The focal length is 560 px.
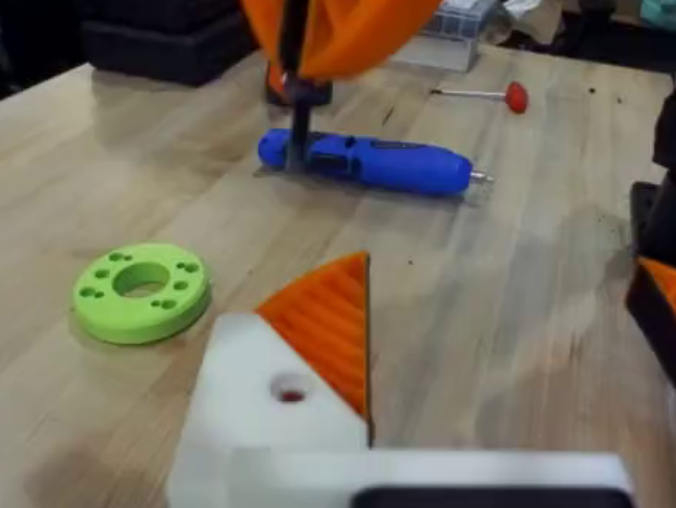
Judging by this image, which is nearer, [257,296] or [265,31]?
[265,31]

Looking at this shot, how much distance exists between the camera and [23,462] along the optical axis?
31.0 centimetres

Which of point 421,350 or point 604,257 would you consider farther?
point 604,257

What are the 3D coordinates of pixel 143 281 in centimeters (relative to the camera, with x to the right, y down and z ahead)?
(-14.2, 2.0, 41.9)

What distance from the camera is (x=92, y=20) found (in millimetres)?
715

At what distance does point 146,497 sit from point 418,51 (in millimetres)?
693

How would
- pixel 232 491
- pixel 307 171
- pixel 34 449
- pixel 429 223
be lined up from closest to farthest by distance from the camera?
pixel 232 491, pixel 34 449, pixel 429 223, pixel 307 171

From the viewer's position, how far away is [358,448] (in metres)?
0.118

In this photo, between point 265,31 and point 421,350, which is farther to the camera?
point 421,350

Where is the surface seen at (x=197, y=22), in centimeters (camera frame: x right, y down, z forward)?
(-17.2, -28.4, 69.9)

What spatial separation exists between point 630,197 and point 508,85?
25.4cm

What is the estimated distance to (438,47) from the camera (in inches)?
31.13

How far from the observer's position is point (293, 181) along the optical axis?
54.8 cm

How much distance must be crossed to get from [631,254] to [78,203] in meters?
0.483

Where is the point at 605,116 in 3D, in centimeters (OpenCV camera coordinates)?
(34.0, -17.4, 69.9)

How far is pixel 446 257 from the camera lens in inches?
18.11

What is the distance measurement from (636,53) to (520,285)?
95.5 centimetres

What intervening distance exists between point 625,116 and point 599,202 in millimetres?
236

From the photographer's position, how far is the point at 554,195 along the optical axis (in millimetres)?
544

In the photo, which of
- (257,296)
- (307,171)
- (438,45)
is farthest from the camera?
(438,45)

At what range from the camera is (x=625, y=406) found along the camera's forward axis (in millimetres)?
345

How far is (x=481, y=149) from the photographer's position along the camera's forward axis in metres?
0.617

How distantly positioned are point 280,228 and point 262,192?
0.199ft
